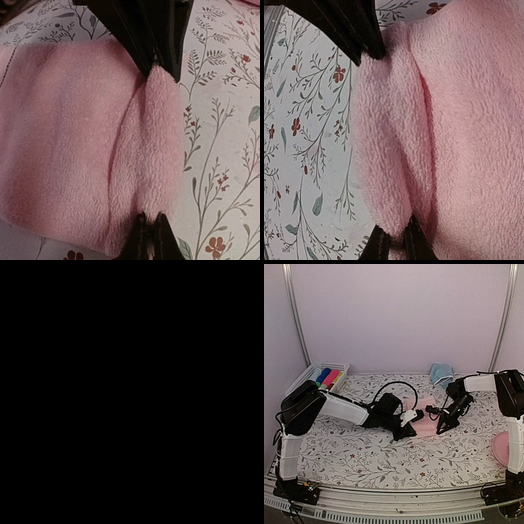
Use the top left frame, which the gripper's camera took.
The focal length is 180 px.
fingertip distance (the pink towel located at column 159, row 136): 4.8 cm.
